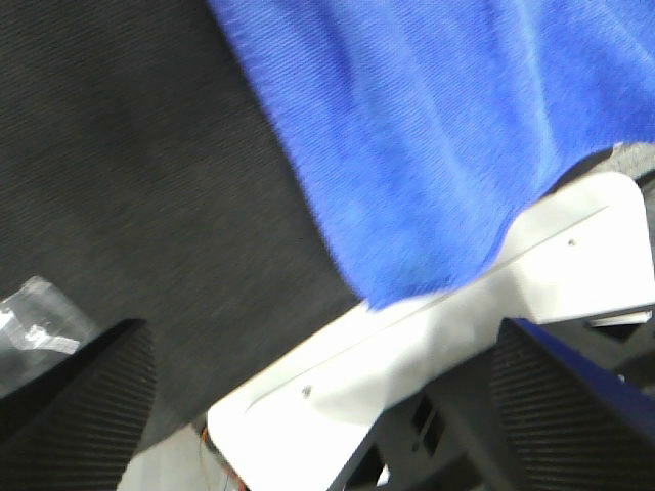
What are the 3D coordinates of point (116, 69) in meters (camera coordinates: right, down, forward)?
(-0.067, -0.049, 0.163)

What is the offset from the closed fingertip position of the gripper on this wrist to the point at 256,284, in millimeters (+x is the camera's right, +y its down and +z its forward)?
(-28, -7, 83)

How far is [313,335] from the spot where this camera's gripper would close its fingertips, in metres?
0.105

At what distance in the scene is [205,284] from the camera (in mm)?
198

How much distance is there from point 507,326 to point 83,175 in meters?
0.141

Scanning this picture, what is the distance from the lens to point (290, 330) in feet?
0.713

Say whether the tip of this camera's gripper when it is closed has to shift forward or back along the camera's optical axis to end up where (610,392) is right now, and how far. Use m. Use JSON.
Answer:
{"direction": "back", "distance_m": 0.036}

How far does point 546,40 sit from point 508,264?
0.102 meters

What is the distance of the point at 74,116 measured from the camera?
0.165 metres

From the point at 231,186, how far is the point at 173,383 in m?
0.087

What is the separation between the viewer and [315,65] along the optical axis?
176 millimetres

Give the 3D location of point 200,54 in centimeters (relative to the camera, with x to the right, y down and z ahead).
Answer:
(-4.2, -5.6, 16.8)

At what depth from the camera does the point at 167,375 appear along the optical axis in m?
0.208

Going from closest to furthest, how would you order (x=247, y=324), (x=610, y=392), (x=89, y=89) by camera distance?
(x=610, y=392)
(x=89, y=89)
(x=247, y=324)

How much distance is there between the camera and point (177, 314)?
20.0 cm

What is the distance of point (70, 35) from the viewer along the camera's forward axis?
0.157 metres

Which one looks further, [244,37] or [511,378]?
[244,37]

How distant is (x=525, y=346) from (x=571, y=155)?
0.141 metres

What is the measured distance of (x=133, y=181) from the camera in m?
0.176

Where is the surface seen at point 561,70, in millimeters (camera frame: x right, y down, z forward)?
(95, -62, 206)

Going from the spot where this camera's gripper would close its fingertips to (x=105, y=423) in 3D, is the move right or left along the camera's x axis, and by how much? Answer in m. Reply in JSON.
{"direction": "left", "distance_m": 0.041}

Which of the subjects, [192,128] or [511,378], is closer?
[511,378]

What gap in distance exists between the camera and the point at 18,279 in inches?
7.07

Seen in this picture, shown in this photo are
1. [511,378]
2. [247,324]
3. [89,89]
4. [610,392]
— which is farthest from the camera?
[247,324]

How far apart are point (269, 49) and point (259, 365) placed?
13.1 cm

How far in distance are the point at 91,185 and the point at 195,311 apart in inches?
2.44

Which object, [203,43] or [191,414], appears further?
[191,414]
